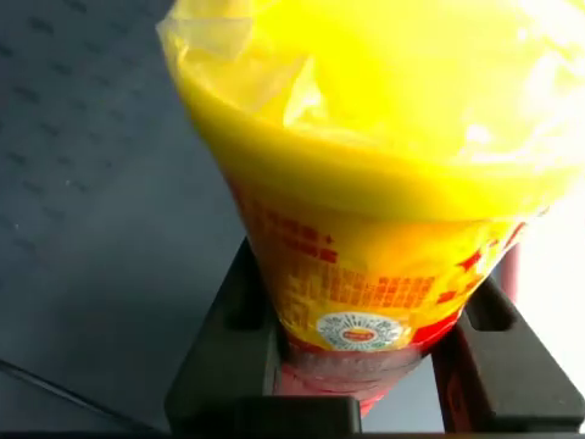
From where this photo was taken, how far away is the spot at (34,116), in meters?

0.241

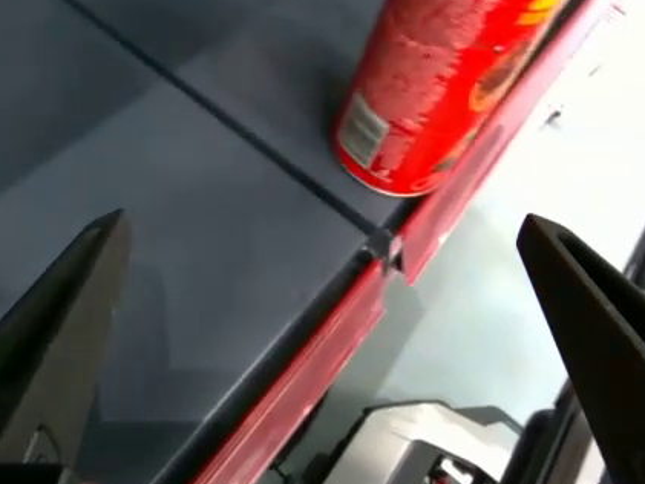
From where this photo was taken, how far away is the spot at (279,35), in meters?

0.297

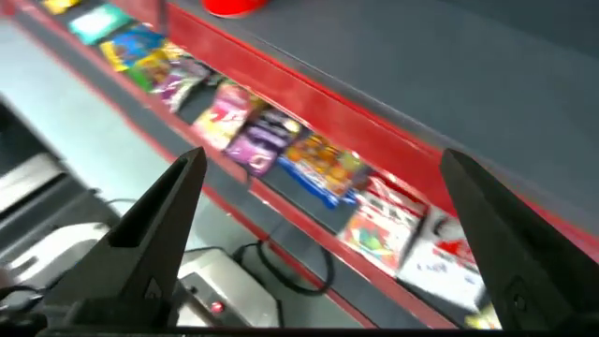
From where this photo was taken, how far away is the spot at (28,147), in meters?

0.438

